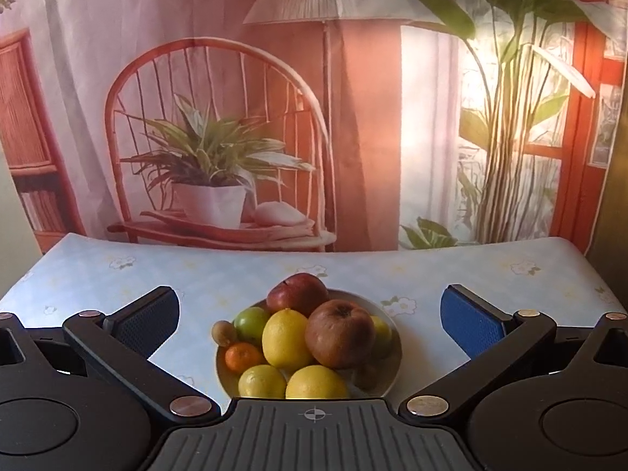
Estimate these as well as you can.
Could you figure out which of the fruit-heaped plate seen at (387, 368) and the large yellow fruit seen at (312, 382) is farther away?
the fruit-heaped plate
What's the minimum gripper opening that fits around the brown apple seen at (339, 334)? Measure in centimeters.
6.3 cm
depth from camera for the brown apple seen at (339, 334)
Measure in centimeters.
33.5 cm
